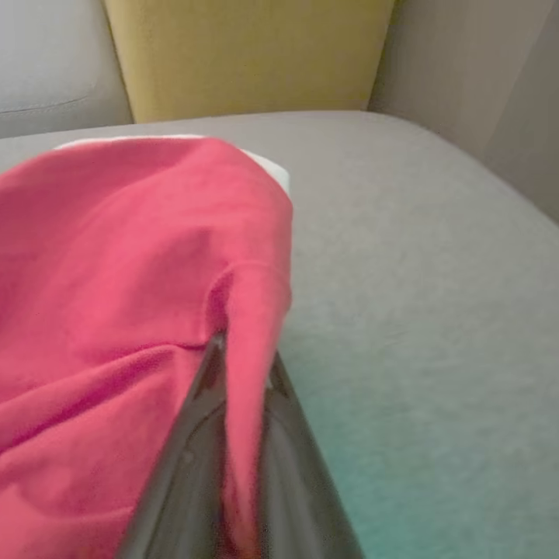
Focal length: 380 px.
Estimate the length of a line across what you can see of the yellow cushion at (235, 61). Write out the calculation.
Actual span ≈ 31.2 cm
Edges: (119, 61), (380, 61)
Span in pixels = 380 - 119 = 261 px
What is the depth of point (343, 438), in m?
0.153
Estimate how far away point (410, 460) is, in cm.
15.0
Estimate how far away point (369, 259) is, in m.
0.222
